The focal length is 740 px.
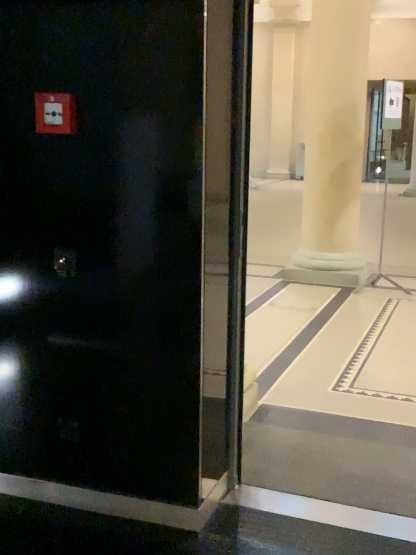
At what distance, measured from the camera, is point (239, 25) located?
2.58 metres

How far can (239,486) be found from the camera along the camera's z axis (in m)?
2.95

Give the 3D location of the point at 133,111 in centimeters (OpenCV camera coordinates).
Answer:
(-25, -55, 243)

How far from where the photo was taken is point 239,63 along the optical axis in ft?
8.54

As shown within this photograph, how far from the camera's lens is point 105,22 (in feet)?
7.88

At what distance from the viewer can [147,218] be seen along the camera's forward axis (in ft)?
8.23

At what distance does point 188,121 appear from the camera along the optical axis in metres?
2.37

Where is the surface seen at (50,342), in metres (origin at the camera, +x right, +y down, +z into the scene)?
(-0.57, 0.24, 2.71)

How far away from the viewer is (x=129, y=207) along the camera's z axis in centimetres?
252

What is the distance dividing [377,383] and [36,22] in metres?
2.67

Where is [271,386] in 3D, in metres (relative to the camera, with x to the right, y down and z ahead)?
(0.35, 0.60, 4.06)

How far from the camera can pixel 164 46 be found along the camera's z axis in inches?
92.6

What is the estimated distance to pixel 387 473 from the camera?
10.1 feet
